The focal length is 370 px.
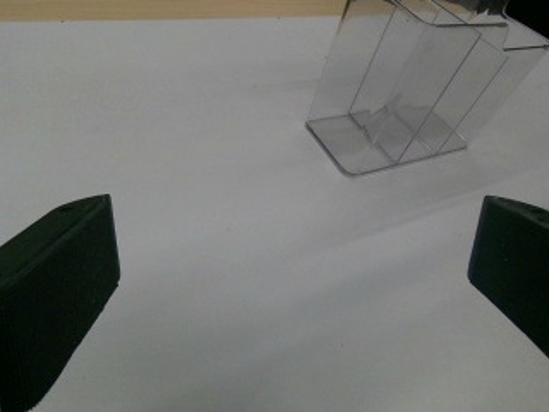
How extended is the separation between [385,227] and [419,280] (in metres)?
0.037

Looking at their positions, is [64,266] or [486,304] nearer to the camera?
[64,266]

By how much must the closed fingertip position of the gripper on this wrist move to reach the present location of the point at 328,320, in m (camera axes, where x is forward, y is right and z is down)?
(0.063, 0.017, 0.047)

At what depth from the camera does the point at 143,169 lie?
20.9 cm

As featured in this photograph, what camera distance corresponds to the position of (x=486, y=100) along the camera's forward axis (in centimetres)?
24.7

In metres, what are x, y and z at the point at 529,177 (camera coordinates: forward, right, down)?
(0.291, 0.199, -0.022)

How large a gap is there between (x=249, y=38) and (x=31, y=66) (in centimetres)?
17.7

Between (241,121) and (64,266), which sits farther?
(241,121)

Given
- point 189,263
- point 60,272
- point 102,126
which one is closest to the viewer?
point 60,272

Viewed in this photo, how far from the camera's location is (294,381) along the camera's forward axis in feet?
0.503

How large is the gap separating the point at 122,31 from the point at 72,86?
3.32 inches

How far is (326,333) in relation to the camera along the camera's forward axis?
17.0 centimetres

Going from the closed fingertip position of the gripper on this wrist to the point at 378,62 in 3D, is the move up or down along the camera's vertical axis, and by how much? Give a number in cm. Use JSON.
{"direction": "up", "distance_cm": 8.5}

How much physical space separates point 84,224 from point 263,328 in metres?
0.109

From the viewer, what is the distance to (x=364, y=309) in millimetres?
183

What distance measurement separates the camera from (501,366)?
0.180m

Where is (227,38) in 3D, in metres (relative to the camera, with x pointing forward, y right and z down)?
(0.326, -0.042, -0.148)

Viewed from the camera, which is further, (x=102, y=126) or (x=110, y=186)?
(x=102, y=126)

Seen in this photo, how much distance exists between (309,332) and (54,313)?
0.123 metres

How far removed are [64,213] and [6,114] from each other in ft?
0.603

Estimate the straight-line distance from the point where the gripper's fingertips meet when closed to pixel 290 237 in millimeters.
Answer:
90

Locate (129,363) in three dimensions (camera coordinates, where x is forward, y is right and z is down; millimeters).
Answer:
(144, -57, 62)

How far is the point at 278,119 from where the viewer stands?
26.8cm

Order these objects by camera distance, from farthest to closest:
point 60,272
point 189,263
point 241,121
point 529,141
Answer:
1. point 529,141
2. point 241,121
3. point 189,263
4. point 60,272

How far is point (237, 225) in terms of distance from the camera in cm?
19.9

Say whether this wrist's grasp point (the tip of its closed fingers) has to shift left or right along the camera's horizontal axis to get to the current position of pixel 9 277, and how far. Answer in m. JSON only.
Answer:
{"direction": "left", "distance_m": 0.051}

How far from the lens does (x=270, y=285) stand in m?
0.180
